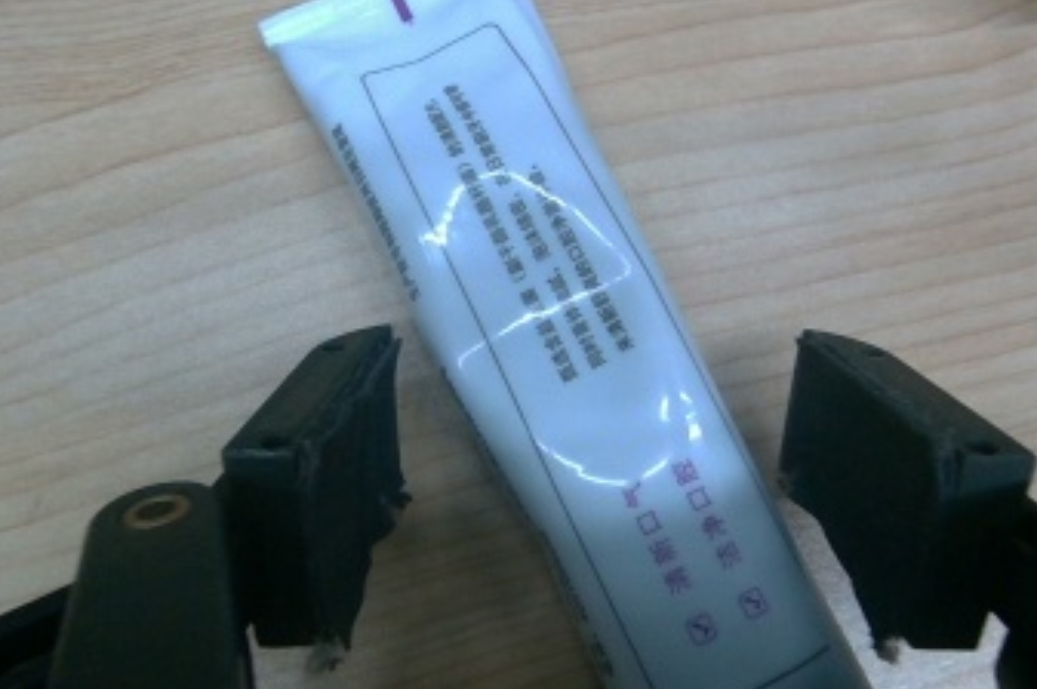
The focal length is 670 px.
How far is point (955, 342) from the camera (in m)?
0.116
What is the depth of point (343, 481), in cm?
7.2
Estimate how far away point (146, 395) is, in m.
0.107
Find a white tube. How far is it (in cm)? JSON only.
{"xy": [426, 72], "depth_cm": 11.0}
